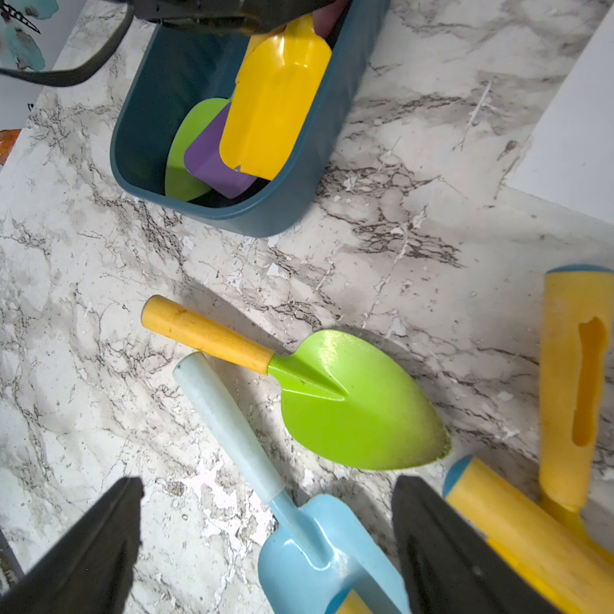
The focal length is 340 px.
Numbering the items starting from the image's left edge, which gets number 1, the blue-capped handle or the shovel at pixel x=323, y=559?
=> the blue-capped handle
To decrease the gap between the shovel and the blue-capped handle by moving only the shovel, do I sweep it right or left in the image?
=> left
